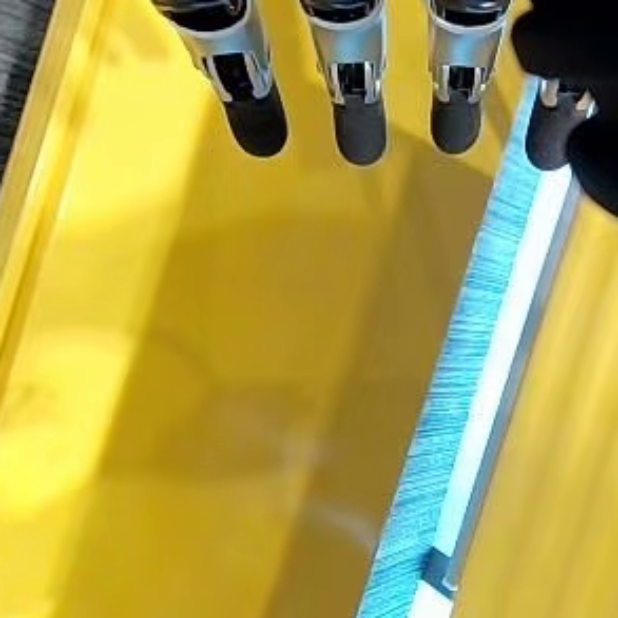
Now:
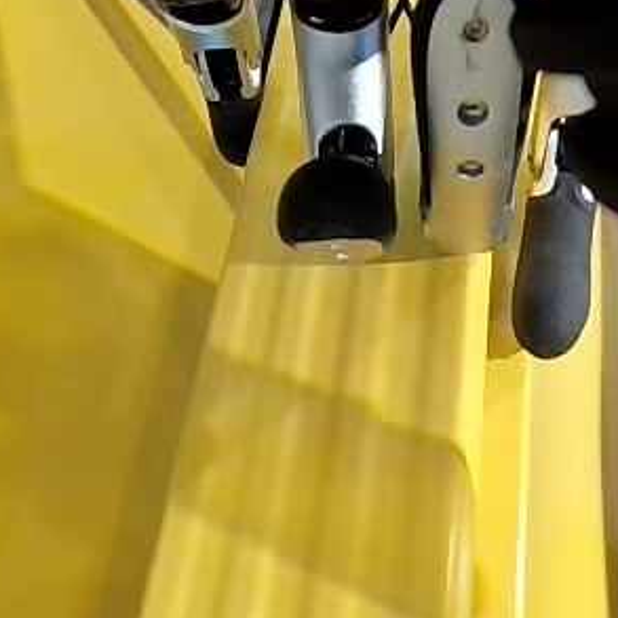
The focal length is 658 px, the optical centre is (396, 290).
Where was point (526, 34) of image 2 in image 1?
on the gripper
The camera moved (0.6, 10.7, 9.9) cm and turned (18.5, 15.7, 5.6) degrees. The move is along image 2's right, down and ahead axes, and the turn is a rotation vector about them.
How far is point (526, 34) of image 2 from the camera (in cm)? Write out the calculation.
Match in image 1: it moves with the camera, so can't triangulate
Depth by eye ≈ 6.0 cm
